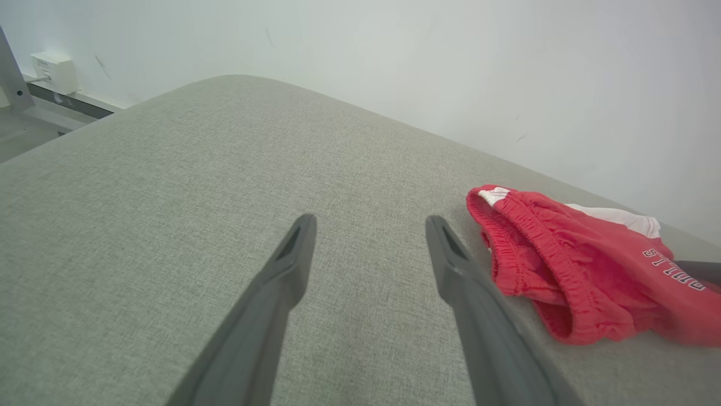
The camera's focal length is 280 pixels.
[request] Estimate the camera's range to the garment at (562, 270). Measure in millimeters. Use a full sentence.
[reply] From where the picture was taken, the garment at (562, 270) is about 179 millimetres away.
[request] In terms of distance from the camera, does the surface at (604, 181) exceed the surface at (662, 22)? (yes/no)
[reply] Yes
